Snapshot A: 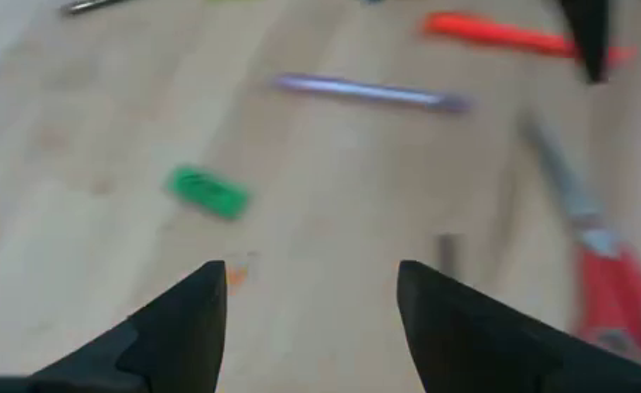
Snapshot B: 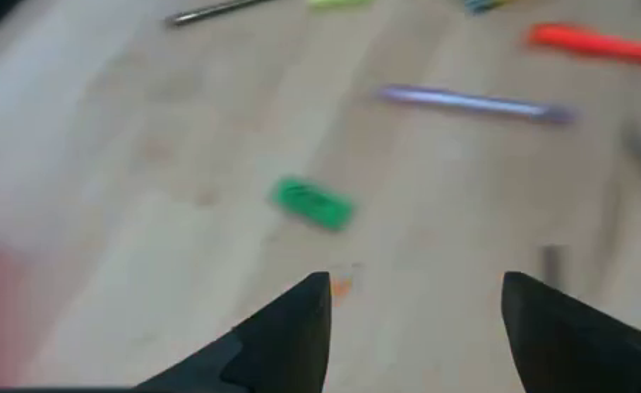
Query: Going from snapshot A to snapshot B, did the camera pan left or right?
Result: left
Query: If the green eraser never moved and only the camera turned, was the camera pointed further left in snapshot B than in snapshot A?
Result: yes
